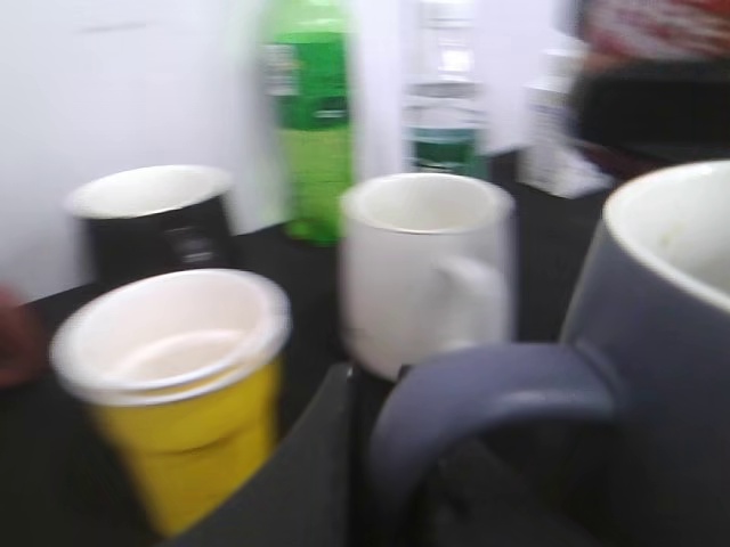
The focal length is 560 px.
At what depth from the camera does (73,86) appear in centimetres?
36.7

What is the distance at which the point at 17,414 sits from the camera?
0.278 m

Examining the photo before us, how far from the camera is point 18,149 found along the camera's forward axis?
35.9 centimetres

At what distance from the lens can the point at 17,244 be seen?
0.375 metres

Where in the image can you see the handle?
[491, 392]

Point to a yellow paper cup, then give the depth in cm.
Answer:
(183, 388), 17.3 cm

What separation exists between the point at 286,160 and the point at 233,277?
0.215m

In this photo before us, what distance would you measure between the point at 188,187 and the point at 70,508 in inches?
7.30

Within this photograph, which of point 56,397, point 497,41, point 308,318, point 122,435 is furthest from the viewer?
point 497,41

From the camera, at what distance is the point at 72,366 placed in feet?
0.587

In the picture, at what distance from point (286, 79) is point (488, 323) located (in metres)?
0.230

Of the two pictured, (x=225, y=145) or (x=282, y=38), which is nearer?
(x=282, y=38)

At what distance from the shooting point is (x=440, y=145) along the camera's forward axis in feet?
1.357

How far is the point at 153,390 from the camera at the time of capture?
171 millimetres

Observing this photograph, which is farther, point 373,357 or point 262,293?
point 373,357

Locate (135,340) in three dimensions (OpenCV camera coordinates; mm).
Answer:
(-90, 33, 220)

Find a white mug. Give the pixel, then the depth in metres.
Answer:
(429,268), 0.257 metres

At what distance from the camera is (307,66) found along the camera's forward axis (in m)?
0.379

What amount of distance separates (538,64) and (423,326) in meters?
0.479

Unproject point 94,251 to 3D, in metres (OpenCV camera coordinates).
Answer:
(-0.143, -0.002, 0.297)

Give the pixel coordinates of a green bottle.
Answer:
(309, 113)
